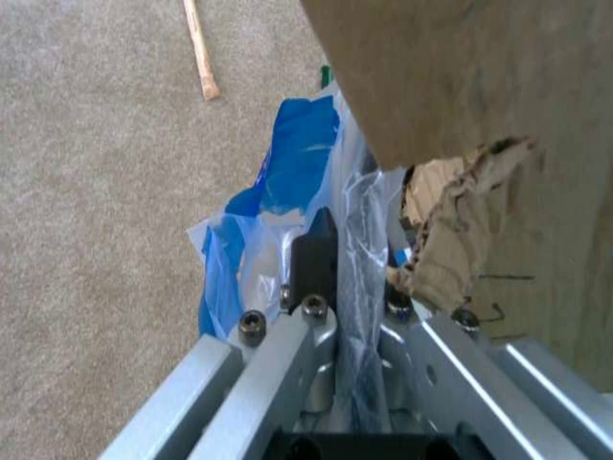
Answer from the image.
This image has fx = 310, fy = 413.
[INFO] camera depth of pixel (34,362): 32.6 centimetres.
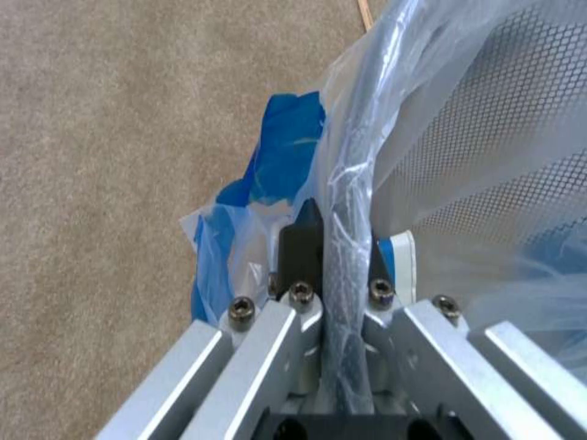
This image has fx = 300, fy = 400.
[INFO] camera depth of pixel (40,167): 37.6 centimetres.
